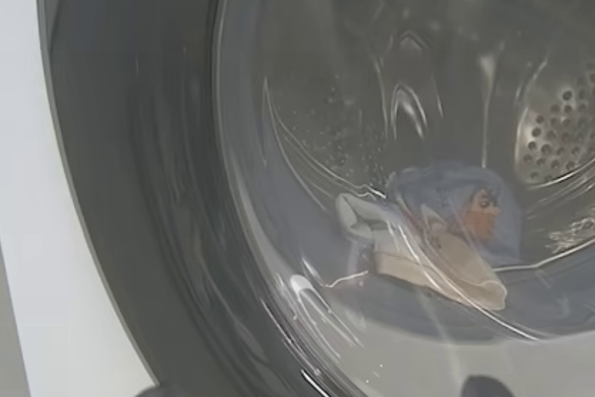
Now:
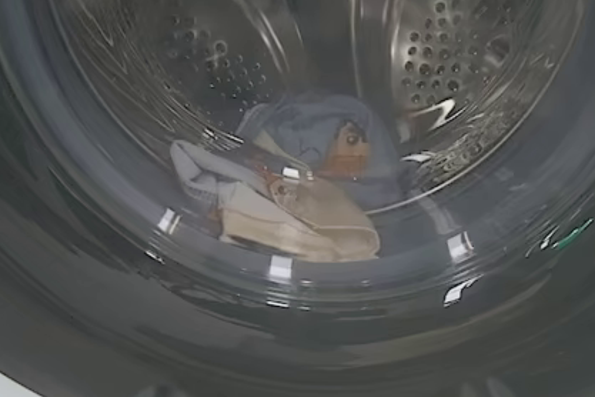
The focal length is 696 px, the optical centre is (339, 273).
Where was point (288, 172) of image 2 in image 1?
[435, 226]
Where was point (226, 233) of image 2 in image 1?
[379, 272]
